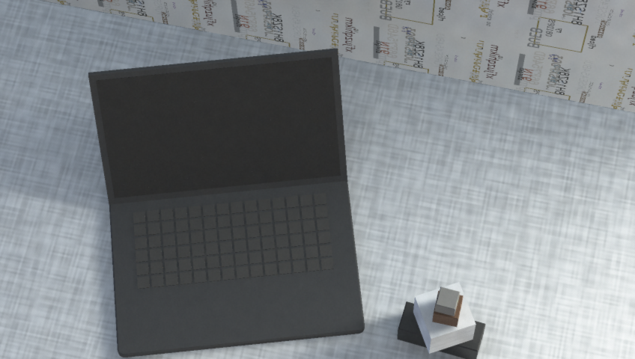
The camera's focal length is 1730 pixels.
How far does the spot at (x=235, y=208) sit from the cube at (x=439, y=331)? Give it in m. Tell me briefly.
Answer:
About 0.35 m.
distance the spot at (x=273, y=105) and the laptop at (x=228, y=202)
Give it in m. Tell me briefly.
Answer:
Best guess: 0.16 m.
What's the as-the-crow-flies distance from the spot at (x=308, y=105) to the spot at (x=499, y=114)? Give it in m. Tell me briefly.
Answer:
Best guess: 0.29 m.
